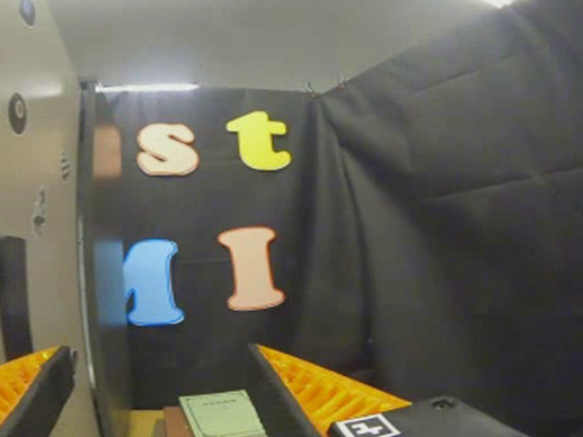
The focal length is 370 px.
| farther target (the spot at pixel (192, 353), the spot at pixel (292, 416)) | the spot at pixel (192, 353) |
| nearer of the spot at pixel (426, 391) and the spot at pixel (187, 99) | the spot at pixel (426, 391) |
| the spot at pixel (227, 186) depth value | 1.06 metres |
